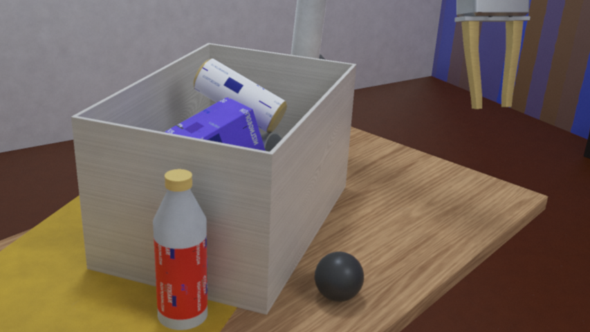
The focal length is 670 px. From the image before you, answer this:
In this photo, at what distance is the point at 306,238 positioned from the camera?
0.96 metres

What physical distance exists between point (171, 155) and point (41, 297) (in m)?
0.26

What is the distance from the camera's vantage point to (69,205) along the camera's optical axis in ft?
3.47

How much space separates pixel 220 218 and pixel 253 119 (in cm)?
17.5

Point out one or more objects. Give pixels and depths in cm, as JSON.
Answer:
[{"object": "ball", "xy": [339, 276], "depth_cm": 83.0}, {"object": "can", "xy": [240, 91], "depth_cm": 95.3}, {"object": "bottle", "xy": [180, 255], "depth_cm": 75.4}]

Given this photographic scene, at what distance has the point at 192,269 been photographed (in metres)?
0.77

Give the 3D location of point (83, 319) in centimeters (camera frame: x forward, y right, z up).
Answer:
(80.8, -25.6, -18.6)

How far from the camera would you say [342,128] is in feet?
3.44

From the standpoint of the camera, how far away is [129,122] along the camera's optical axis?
0.93m

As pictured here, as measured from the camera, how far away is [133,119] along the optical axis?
0.94m

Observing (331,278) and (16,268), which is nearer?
(331,278)

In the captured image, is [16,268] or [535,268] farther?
[535,268]

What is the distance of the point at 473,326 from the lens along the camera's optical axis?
2281 millimetres

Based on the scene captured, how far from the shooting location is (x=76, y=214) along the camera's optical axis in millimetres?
1033

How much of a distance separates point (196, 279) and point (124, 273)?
0.15 m

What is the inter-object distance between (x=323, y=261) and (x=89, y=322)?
294 millimetres

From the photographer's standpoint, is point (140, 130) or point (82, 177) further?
point (82, 177)

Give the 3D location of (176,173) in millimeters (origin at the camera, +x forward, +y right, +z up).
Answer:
(746, -132, -9)
